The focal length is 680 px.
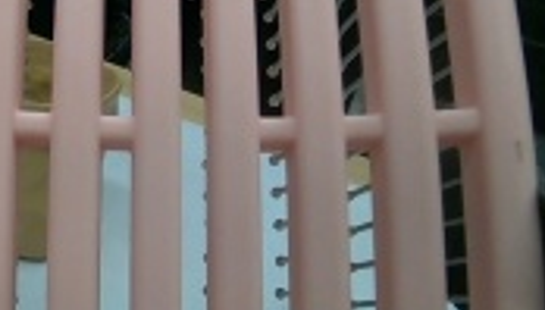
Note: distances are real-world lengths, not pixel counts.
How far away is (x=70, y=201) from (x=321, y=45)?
0.03 m

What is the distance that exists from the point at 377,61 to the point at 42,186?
217mm

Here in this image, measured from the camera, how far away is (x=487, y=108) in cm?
7.7

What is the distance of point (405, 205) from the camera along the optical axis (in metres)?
0.07

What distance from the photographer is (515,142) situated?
0.08 metres

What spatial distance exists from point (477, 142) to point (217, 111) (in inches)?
1.07

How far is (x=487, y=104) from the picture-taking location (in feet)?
0.25

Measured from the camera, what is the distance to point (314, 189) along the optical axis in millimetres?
75

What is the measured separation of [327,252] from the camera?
74mm

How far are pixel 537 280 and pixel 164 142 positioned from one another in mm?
40

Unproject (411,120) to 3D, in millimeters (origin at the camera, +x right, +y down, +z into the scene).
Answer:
(14, -4, 74)

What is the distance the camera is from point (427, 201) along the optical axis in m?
0.07

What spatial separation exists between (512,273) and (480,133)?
0.048 feet

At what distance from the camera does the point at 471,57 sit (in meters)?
0.08

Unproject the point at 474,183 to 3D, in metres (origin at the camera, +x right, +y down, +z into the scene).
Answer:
(0.020, 0.003, 0.077)

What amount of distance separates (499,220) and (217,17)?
36 millimetres

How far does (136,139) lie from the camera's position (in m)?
0.07

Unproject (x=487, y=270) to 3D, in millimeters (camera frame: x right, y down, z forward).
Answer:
(21, 12, 75)
